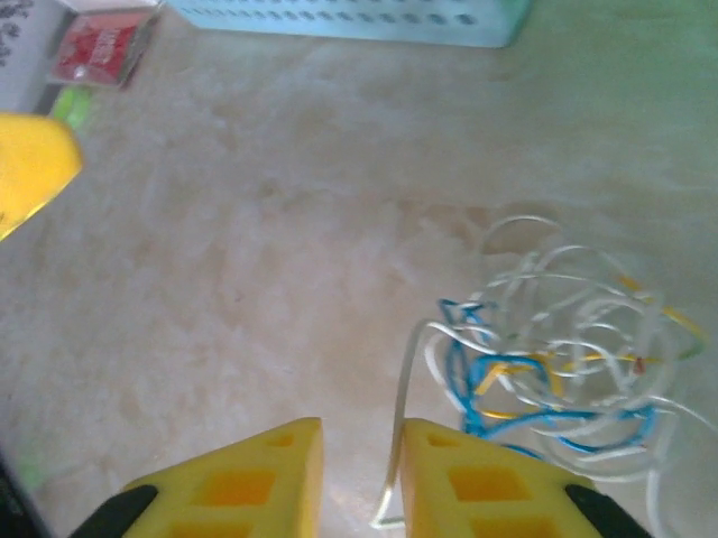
<question>left or right for the light blue basket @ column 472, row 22</question>
<answer>right</answer>
<question>How far must the jaws travel forward to reach the level of the light blue basket? No need to be exact.</question>
<answer>0.16 m</answer>
<question>up or down in the picture so the gripper points at the light blue basket</question>
<answer>up</answer>
